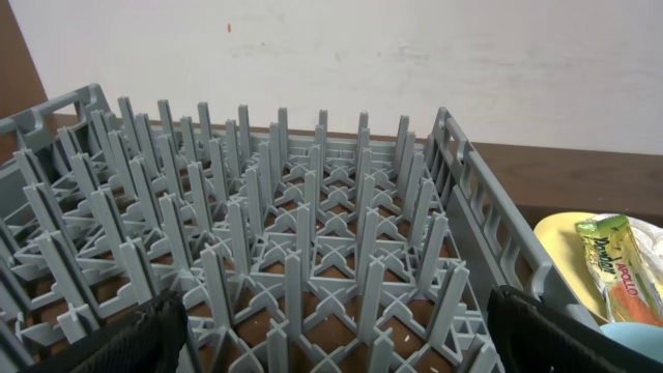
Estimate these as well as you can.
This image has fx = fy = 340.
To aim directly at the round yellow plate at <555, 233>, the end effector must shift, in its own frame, down.
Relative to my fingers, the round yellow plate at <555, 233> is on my right.
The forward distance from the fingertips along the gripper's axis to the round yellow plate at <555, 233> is 25 cm.
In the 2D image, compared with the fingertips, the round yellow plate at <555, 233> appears higher.
